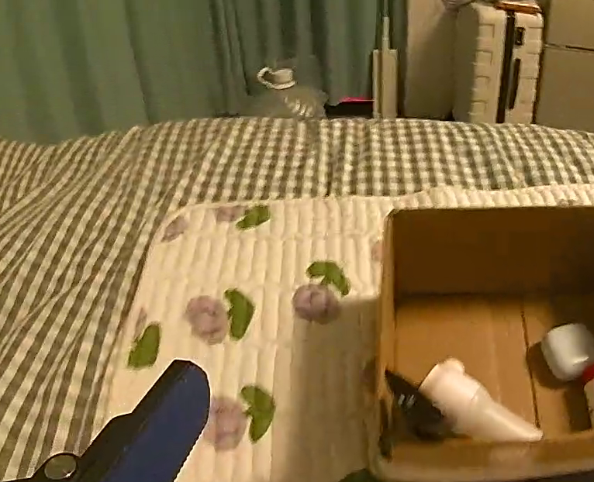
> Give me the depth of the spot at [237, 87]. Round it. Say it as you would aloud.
Eight feet
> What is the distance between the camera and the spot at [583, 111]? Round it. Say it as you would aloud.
Six feet
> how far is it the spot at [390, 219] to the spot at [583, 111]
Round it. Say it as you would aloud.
Six feet
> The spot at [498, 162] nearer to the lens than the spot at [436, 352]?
No
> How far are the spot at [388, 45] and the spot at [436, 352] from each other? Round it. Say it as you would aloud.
Seven feet
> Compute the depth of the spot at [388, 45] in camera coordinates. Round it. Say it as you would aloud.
Seven feet
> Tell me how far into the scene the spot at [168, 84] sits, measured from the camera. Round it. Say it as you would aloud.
Six feet
